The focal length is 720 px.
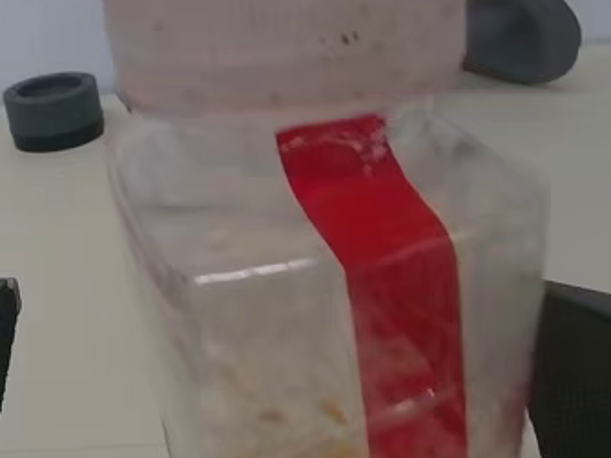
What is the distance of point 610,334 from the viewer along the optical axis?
0.080 metres

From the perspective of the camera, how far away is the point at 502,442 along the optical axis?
86mm

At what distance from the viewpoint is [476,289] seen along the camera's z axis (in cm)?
8.1

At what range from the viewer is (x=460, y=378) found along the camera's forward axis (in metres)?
0.083

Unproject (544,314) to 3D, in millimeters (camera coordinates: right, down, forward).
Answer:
(26, 10, 85)

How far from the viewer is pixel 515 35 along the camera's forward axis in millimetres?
483

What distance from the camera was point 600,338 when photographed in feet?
0.266

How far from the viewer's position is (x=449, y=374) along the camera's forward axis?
0.269ft

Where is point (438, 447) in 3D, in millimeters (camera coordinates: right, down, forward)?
(15, 24, 83)

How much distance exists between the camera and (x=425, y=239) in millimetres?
77

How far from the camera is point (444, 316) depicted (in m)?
0.080
